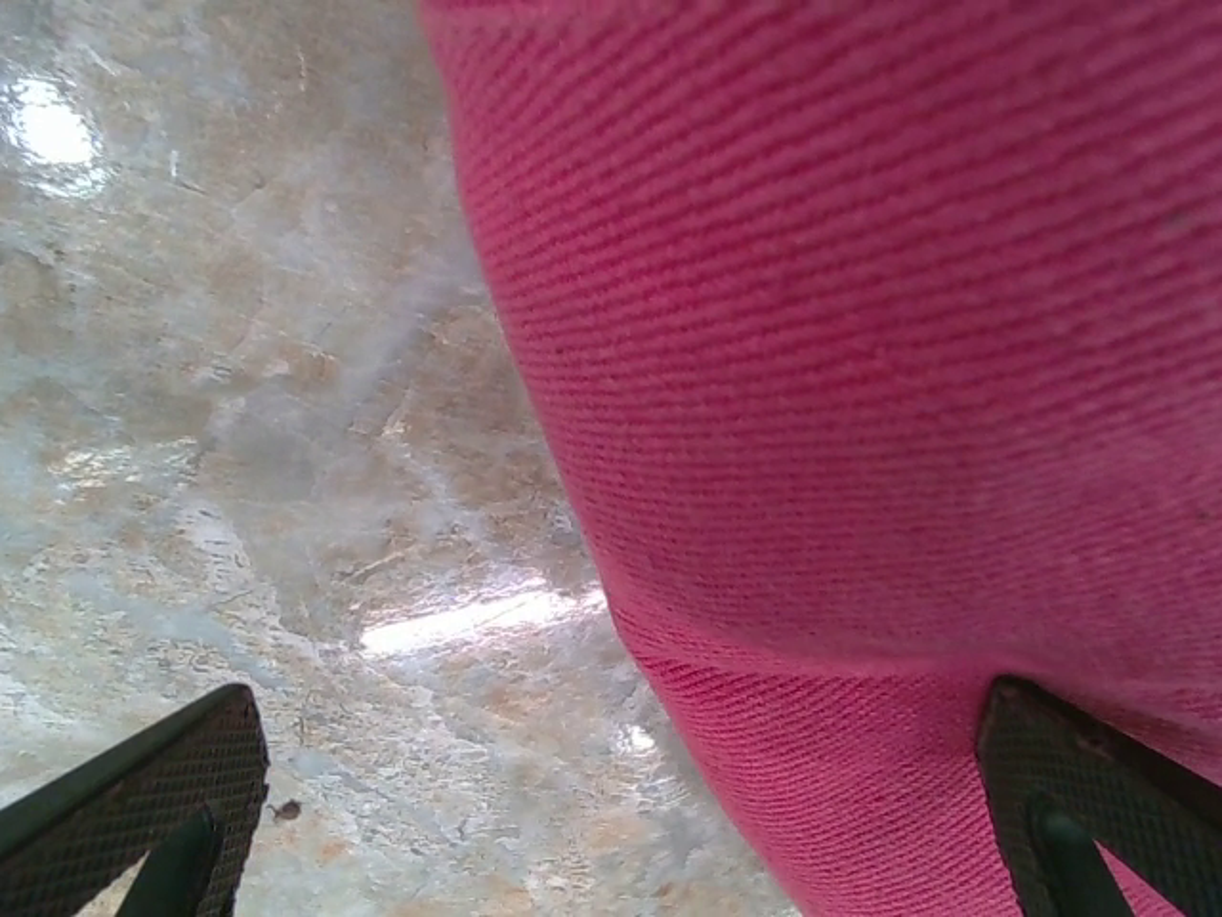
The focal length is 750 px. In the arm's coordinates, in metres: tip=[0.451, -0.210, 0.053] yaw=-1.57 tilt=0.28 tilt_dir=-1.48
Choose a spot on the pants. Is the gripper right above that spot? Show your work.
Pants: at (860, 383)
Where the gripper would land: (550, 547)
Offset right in the picture ≈ 0.015 m
Offset up in the picture ≈ 0.051 m
Picture right, in the arm's axes = (cos(yaw), sin(yaw)) = (cos(-1.57), sin(-1.57)) = (0.001, -1.000)
Picture up, in the arm's axes = (-sin(yaw), cos(yaw)) = (1.000, 0.001)
Move = offset right * picture right + offset up * picture up = 0.015 * (0.001, -1.000) + 0.051 * (1.000, 0.001) = (0.051, -0.015) m
Goal = tip + move = (0.451, -0.210) + (0.051, -0.015) = (0.502, -0.225) m
Length of the move = sqrt(0.051^2 + (-0.015)^2) = 0.053 m
Lined up (within 0.02 m)? 0.053 >= 0.02, so no
